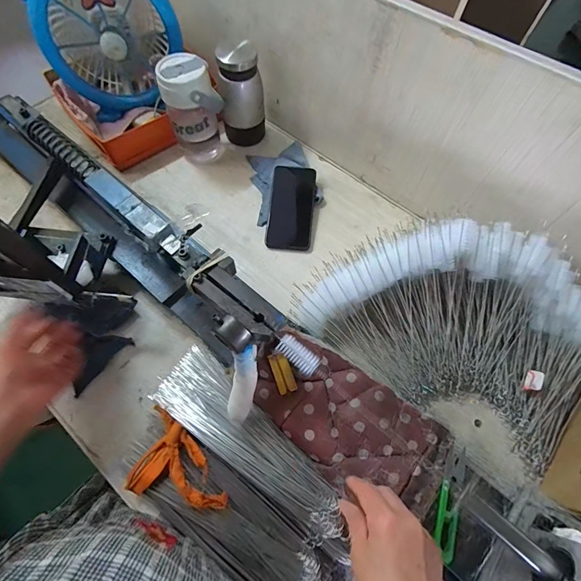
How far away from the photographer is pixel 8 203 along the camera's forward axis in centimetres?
58.9

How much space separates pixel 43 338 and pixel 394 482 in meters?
0.472

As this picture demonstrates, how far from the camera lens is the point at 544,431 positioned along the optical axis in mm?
423

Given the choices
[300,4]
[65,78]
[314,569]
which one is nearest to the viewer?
[314,569]

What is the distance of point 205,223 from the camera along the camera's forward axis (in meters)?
0.574

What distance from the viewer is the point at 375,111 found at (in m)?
0.521

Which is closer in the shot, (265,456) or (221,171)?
(265,456)

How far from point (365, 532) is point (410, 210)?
0.489m

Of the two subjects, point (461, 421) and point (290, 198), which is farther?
point (290, 198)

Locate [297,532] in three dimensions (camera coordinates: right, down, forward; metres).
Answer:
(0.008, 0.268, 0.366)

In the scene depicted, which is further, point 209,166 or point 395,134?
point 209,166

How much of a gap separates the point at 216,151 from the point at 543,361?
2.104ft

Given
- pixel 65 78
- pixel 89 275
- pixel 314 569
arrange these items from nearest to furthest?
pixel 314 569, pixel 89 275, pixel 65 78

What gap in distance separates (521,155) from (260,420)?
0.473m

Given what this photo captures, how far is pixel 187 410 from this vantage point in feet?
1.426

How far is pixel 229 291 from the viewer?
0.348 metres

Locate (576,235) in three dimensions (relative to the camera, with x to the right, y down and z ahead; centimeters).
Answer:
(37.7, -7.2, 43.6)

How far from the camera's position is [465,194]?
0.508 metres

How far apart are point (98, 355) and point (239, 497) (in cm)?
26.8

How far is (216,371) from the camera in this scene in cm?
45.8

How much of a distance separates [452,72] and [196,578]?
23.08 inches

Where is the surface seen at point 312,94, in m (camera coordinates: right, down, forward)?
(0.039, -0.345, 0.583)

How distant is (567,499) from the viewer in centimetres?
35.8
